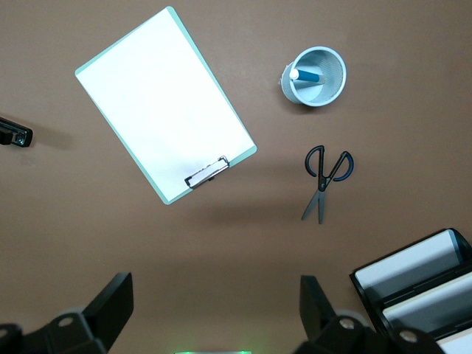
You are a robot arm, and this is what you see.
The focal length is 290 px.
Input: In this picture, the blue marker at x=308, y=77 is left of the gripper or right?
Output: right
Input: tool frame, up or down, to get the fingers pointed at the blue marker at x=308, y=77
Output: Up.
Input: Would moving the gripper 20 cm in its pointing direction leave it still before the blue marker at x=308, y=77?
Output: Yep.
